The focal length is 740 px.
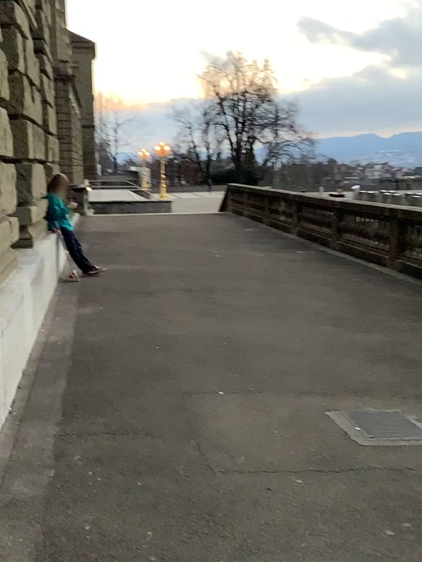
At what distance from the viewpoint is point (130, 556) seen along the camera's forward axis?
10.8 feet

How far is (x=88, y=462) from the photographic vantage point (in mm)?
4244

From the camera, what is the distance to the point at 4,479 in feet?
13.0

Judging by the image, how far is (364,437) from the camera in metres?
4.80

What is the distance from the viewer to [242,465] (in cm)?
430

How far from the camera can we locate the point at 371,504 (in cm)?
389
